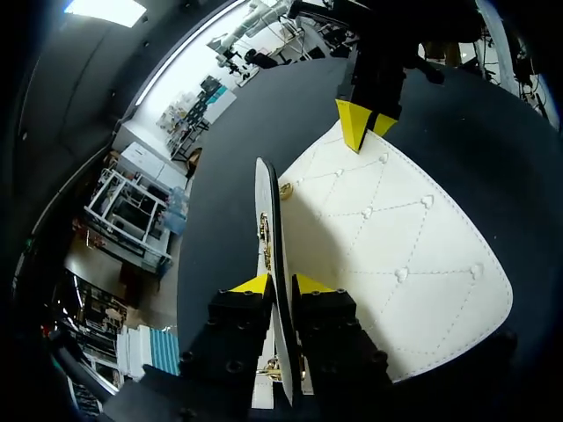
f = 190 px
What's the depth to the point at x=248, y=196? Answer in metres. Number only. 0.331
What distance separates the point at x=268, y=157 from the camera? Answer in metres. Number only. 0.352
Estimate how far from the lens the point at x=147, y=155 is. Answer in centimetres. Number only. 395.2
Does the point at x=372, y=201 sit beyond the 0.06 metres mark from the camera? Yes.
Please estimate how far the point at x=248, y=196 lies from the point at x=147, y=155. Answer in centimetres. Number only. 529.9
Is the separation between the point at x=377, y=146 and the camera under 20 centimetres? Yes.
